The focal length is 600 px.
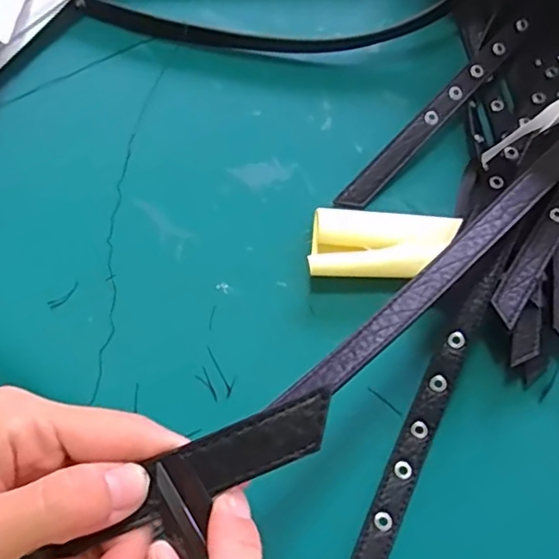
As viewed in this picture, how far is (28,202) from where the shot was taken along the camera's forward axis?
1.388 ft

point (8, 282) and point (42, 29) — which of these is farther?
point (42, 29)

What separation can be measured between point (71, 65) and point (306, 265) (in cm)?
25.0

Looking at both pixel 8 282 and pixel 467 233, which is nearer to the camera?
pixel 467 233

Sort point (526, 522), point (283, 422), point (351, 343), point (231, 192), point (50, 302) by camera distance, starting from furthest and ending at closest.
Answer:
point (231, 192) → point (50, 302) → point (526, 522) → point (351, 343) → point (283, 422)

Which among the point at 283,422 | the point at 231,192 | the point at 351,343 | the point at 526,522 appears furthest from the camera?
the point at 231,192

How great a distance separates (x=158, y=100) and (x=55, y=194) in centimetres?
10.8

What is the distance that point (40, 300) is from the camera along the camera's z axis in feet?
1.307

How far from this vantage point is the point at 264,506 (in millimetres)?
354

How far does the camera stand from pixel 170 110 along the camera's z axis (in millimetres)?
462

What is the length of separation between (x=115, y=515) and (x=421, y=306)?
8.07 inches

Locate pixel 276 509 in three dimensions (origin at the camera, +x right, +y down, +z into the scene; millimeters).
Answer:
(-2, 135, 354)

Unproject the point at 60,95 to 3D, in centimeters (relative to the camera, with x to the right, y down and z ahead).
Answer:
(-16.8, -14.1, 46.5)

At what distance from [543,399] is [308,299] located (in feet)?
0.538

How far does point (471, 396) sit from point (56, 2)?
0.429m

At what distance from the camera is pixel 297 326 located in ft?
1.313

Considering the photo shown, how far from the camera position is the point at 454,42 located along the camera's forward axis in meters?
0.505

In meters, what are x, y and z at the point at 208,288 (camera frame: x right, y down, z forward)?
(-0.048, 0.006, 0.406)

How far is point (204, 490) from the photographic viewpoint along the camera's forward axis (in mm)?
194

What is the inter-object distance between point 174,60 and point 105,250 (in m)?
0.169

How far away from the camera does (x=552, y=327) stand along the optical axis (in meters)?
0.382

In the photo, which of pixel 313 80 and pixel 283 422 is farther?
pixel 313 80

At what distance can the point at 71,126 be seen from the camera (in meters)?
0.452
